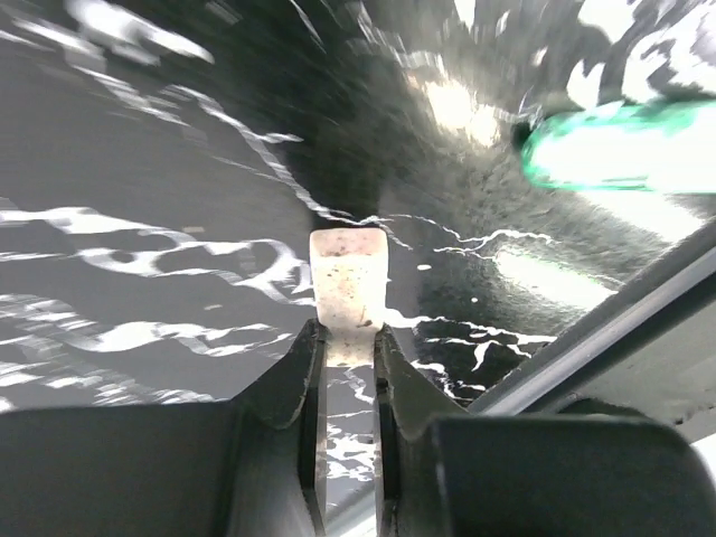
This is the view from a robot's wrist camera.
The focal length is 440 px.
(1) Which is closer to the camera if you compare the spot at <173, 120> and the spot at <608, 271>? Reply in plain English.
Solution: Going with the spot at <173, 120>.
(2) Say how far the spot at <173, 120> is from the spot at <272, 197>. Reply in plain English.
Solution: Estimated: 36 mm.
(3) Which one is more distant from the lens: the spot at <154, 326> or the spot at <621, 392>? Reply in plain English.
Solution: The spot at <621, 392> is the farther one.
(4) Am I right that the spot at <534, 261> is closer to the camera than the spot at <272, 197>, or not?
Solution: no
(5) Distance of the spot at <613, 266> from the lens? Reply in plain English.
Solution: Maybe 169 mm.
